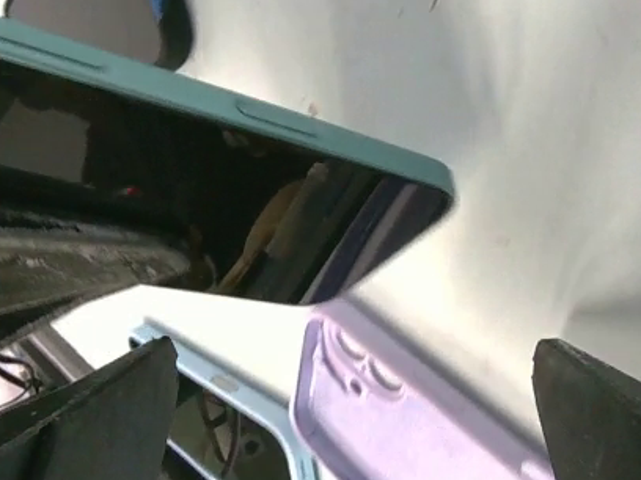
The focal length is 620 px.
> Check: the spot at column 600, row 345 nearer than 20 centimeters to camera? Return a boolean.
True
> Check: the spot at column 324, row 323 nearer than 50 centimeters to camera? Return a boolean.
True
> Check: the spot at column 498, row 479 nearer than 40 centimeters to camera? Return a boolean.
True
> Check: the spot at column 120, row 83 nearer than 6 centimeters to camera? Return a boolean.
False
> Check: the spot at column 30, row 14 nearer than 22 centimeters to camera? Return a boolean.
False
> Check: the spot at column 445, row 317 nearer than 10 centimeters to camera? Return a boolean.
False
